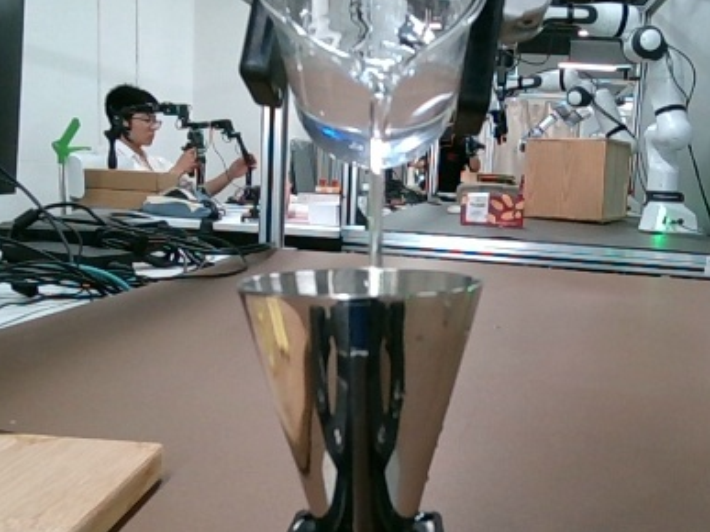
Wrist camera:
What distance separates point column 11, row 406 from the camera? Measure in centimeters.
It's roughly 48.3 cm from the lens.
What's the 3D distance point column 632, row 410 to point column 257, row 525? Measure in centimeters.
About 31.4 cm.
From this vantage point, how far off is the jigger at column 358, row 369? Measure in centimeters.
The jigger at column 358, row 369 sits about 11.3 cm away.
